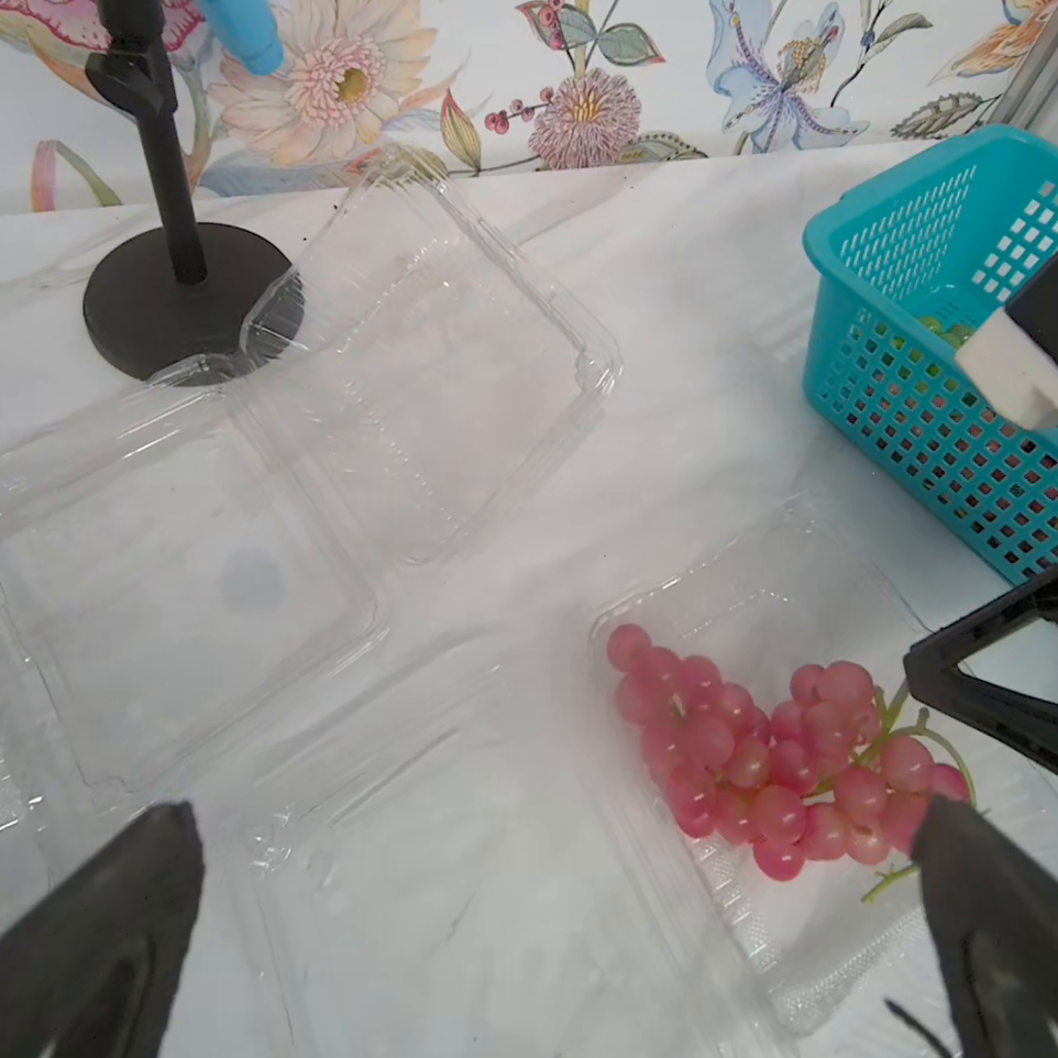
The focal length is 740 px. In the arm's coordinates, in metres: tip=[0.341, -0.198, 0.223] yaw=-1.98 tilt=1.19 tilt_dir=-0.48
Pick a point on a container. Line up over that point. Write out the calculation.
Container: pixel (786, 603)
Where the gripper would land: (452, 1015)
Offset right in the image ≈ 0.152 m
Offset up in the image ≈ 0.158 m
Image right, in the arm's axes = (cos(yaw), sin(yaw)) = (cos(-1.98), sin(-1.98)) = (-0.398, -0.917)
Image up, in the arm's axes = (-sin(yaw), cos(yaw)) = (0.917, -0.398)
Move = offset right × image right + offset up × image up = 0.152 × (-0.398, -0.917) + 0.158 × (0.917, -0.398) = (0.084, -0.202) m
New position = tip + move = (0.341, -0.198) + (0.084, -0.202) = (0.425, -0.400) m
Length of the move = √(0.084² + (-0.202)²) = 0.219 m
Lined up to begin with (within 0.02 m)? 0.219 ≥ 0.02, so no
